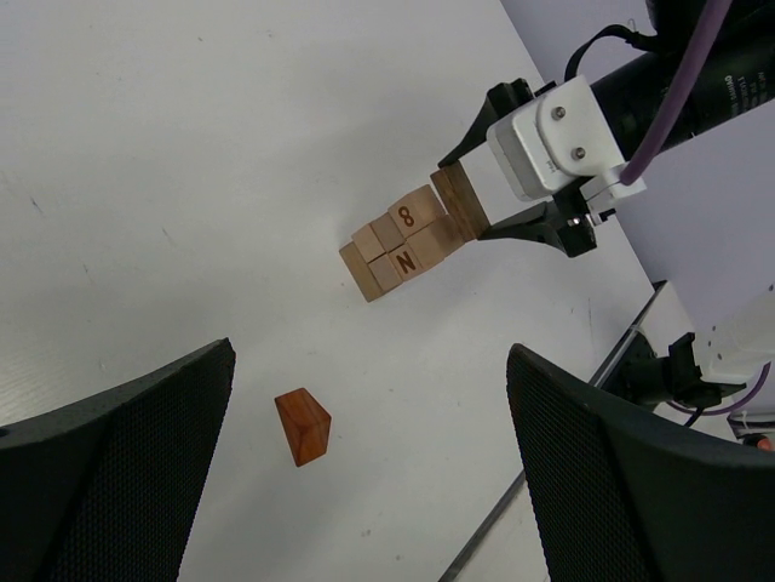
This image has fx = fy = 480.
In this photo, is the gripper on the right or the left side of the column?

Left

If only the tower can move, must it move right to line up with the gripper? (Y/N)

N

